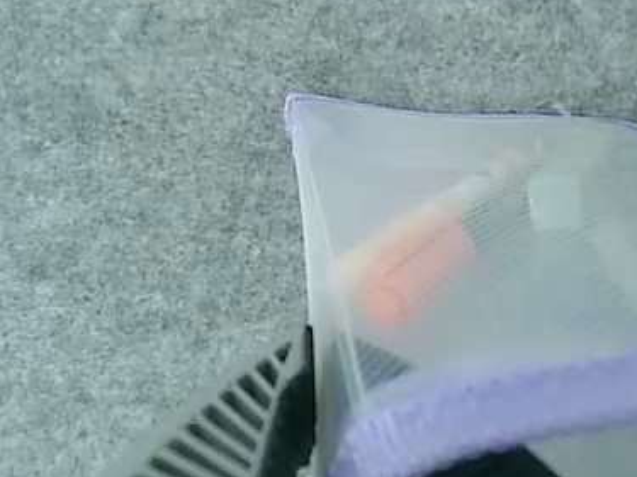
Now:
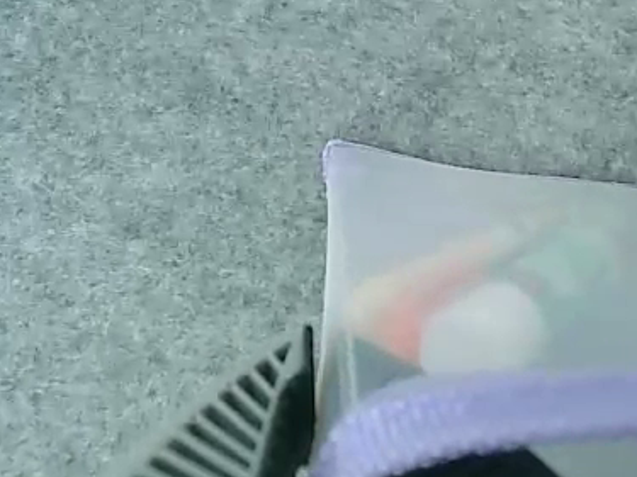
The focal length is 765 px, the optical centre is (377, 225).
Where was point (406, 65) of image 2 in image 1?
[294, 58]
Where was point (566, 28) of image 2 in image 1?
out of view
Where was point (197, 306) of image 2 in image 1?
[116, 338]
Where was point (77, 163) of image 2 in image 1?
out of view
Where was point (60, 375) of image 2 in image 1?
out of view
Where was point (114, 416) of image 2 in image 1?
[46, 466]
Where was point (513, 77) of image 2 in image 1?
[403, 53]
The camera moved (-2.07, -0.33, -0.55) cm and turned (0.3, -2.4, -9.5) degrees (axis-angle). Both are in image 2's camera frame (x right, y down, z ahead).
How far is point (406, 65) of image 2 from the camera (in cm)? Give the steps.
Same point in image 1: (294, 58)
Lens distortion: small
Without the rotation = (294, 58) rotated by (-0.3, 2.4, 9.5) degrees = (354, 54)
Disparity in x = 354 - 406 = -52 px
Pixels from centre = 354 - 377 = -23 px
Depth = (focal length · move right - pixels from centre · move ahead) / disparity = (765 · (-2.07) - (-23) · (-0.55)) / (-52) = (-1583.55 - 12.65) / (-52) = -1596.2 / (-52) = 30.7 cm
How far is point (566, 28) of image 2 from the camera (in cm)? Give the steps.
Same point in image 1: out of view, so can't triangulate
Depth by eye ≈ 30.9 cm
